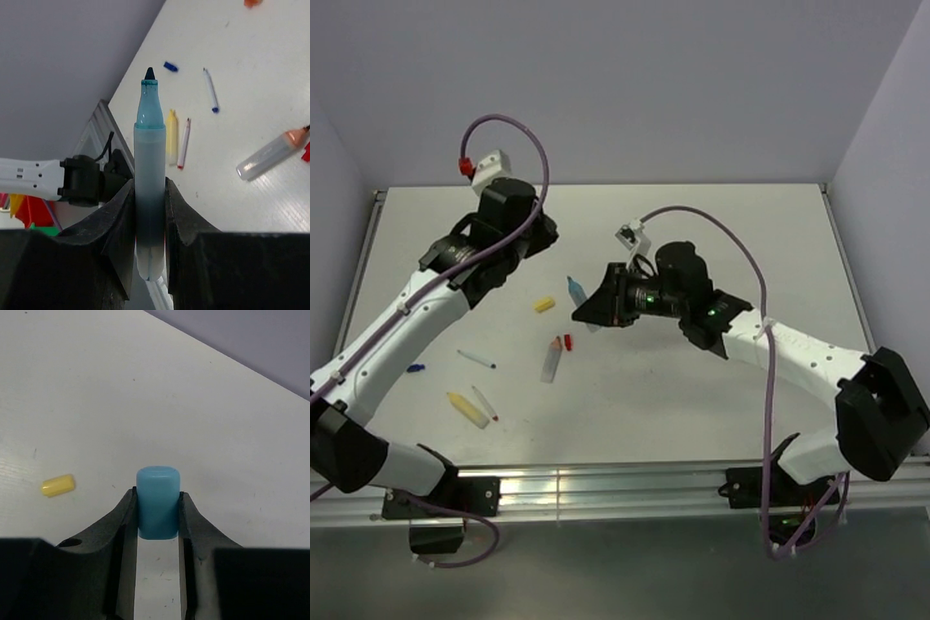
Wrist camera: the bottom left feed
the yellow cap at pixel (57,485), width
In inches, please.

The yellow cap at pixel (57,485) is approximately 1.0 inches in width.

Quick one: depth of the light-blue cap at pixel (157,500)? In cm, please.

From the lens, the light-blue cap at pixel (157,500) is about 13.3 centimeters away.

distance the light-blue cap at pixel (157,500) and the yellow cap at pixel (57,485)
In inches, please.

The direct distance between the light-blue cap at pixel (157,500) and the yellow cap at pixel (57,485) works out to 10.8 inches.

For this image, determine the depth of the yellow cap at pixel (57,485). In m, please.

In this image, the depth of the yellow cap at pixel (57,485) is roughly 0.360 meters.

